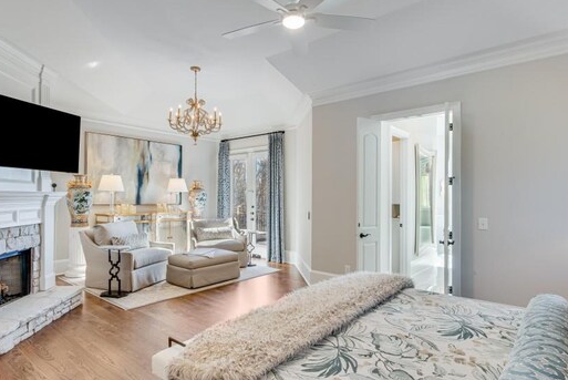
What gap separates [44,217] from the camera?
3.86 m

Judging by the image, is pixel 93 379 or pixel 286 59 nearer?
pixel 93 379

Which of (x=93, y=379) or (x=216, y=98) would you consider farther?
(x=216, y=98)

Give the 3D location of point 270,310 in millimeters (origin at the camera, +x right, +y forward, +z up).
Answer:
(-71, 1742, -624)

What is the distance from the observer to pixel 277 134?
6793 mm

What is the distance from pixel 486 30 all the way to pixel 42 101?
15.8ft

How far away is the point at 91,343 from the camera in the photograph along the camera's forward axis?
2.89m

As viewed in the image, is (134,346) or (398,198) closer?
(134,346)

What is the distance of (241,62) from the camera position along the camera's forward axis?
4725 mm

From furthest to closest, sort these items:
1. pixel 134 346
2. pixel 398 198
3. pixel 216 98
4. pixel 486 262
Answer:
pixel 216 98 > pixel 398 198 > pixel 486 262 > pixel 134 346

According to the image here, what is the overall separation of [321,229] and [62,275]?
4.11 m

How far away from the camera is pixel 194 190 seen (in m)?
7.06

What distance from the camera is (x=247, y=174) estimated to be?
747cm

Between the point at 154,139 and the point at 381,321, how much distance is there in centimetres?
620

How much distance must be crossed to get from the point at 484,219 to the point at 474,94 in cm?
130

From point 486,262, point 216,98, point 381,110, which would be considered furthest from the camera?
point 216,98

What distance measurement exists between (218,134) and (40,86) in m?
4.17

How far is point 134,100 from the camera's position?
5907mm

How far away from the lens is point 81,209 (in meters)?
4.97

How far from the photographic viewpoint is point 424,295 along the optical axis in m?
2.33

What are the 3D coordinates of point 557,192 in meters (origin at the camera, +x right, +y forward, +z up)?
(2.47, 3.18, -0.02)

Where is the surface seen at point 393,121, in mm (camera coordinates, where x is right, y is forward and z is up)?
(1452, 4599, 913)

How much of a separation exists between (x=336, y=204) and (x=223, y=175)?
3.77m
